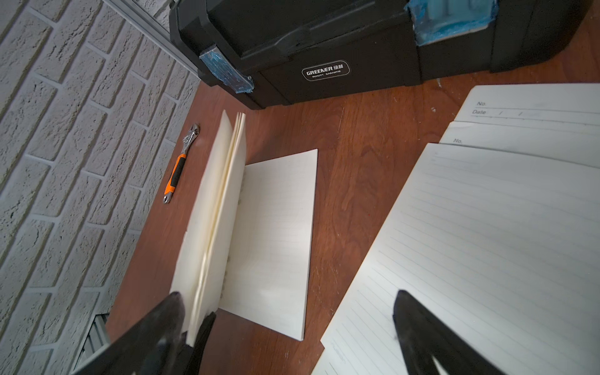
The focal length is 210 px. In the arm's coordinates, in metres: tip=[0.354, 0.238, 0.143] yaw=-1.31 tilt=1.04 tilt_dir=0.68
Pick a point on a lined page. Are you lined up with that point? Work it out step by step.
Lined page: at (276, 227)
Where the gripper would land if it went straight down: (372, 298)
Error right in the picture ~ -0.115 m
Error up in the picture ~ 0.077 m
Picture right, in the arm's axes = (cos(yaw), sin(yaw)) = (cos(-1.31), sin(-1.31)) = (0.258, -0.966)
Picture up, in the arm's axes = (-sin(yaw), cos(yaw)) = (0.966, 0.258)
Move = error right * picture right + error up * picture up = -0.115 * (0.258, -0.966) + 0.077 * (0.966, 0.258) = (0.045, 0.131) m
Target = tip + move = (0.354, 0.238) + (0.045, 0.131) = (0.399, 0.369) m
Length of the move = sqrt(0.045**2 + 0.131**2) = 0.139 m
Lined up (within 0.02 m)? 0.139 >= 0.02, so no
